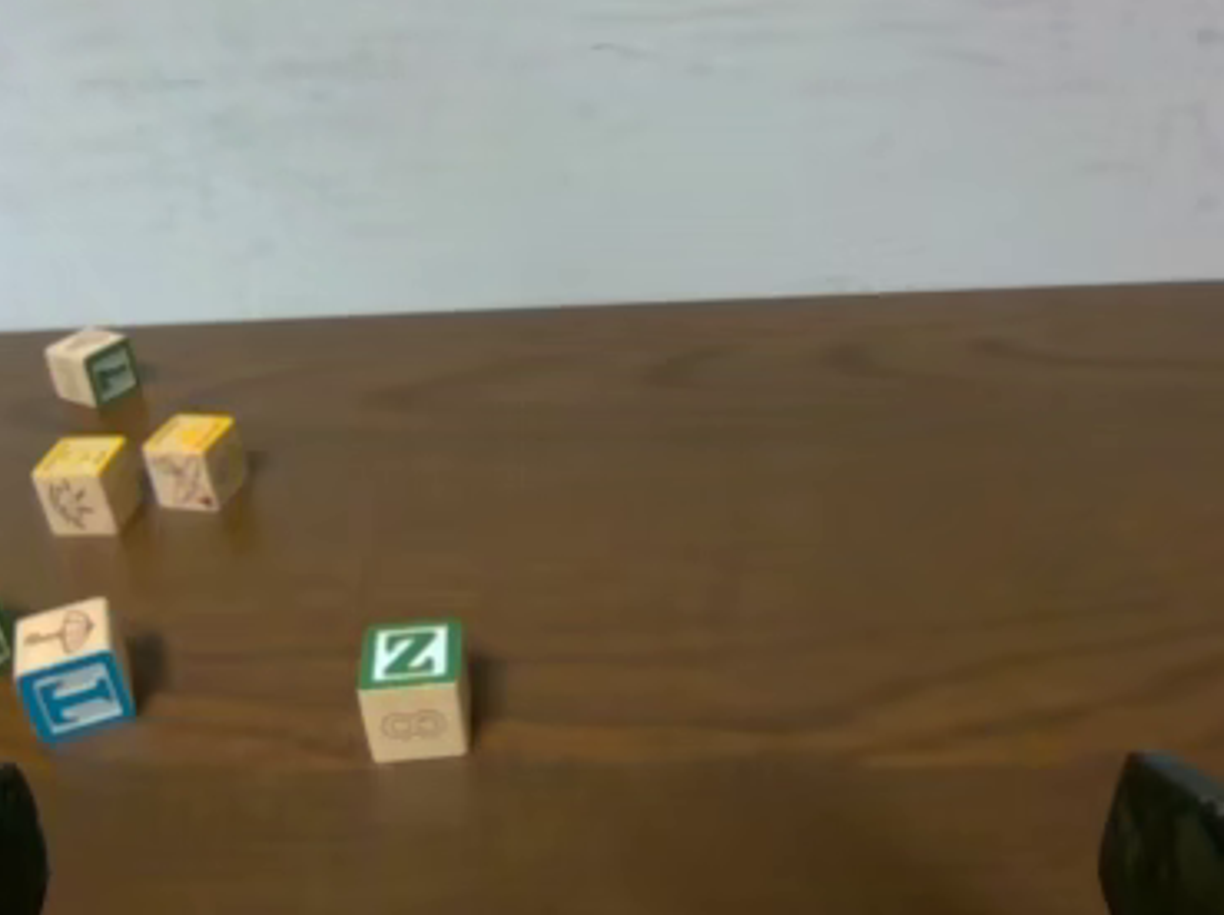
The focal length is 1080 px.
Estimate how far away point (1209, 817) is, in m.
0.082
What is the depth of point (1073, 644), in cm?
35.1
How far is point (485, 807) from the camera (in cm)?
31.2
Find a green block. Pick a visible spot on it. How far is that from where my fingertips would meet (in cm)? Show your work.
Where the fingertips would meet: pixel (548, 855), depth ≈ 9.5 cm
Green block: pixel (416, 648), depth ≈ 33.0 cm
Ahead = object depth - fingertip depth = 33.0 - 9.5 = 23.5 cm
Right of the fingertips ≈ -4.1 cm
Down from the fingertips ≈ 2.3 cm
Straight-line distance = √(ahead² + right² + down²) = √(23.5² + (-4.1)² + 2.3²) = 24.0 cm
